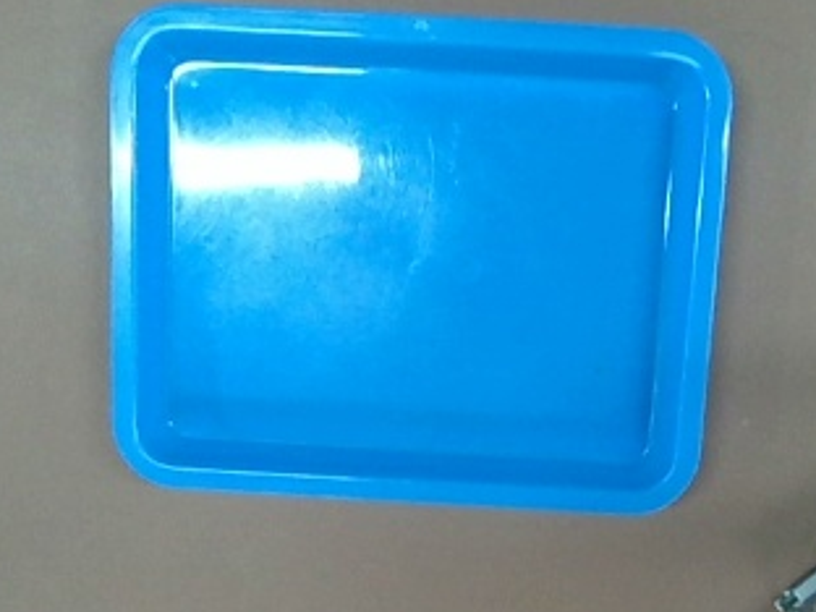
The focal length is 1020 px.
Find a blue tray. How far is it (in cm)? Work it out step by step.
Pixel: (417, 241)
Edges: (114, 242), (715, 275)
Apparent span = sqrt((715 - 114)^2 + (275 - 242)^2) = 602 px
True span: about 33.2 cm
Distance from the camera = focal length * true span / apparent span = 1020 * 33.2 / 602 = 56.3 cm
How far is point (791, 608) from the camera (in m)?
0.60
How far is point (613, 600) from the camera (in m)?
0.62
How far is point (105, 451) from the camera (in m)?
0.60
